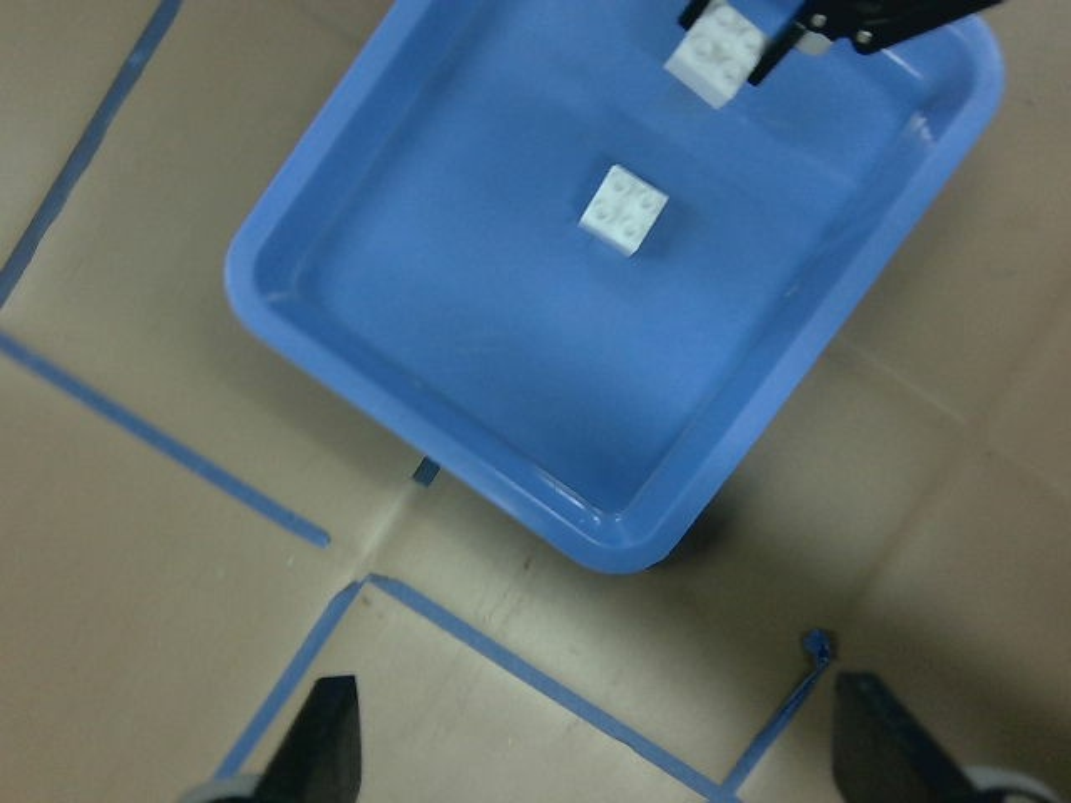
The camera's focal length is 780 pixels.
1. What's the grasp width for the block near (626, 204) in centimetres?
3.2
